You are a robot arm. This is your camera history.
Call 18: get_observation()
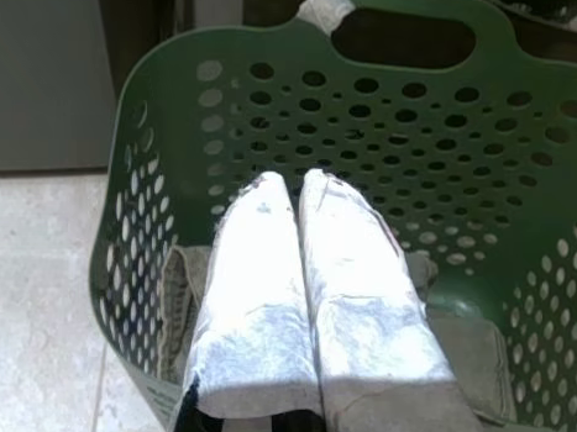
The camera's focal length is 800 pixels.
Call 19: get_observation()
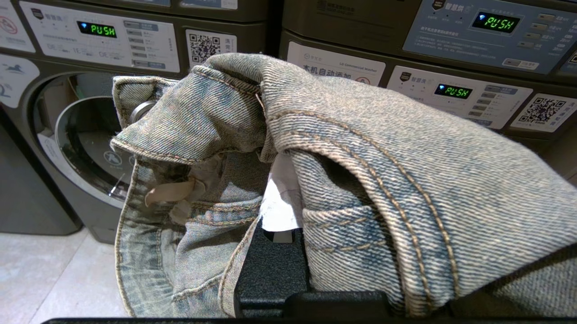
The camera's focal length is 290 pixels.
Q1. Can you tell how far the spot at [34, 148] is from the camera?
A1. about 832 millimeters

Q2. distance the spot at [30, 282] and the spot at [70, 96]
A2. about 859 millimeters

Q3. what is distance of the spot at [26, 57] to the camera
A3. about 618 millimeters

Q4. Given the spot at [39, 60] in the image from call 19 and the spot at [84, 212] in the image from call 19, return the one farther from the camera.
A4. the spot at [84, 212] in the image from call 19

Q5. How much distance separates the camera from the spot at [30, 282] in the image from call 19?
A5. about 1095 millimeters

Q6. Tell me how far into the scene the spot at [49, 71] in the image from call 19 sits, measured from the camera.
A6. about 637 millimeters

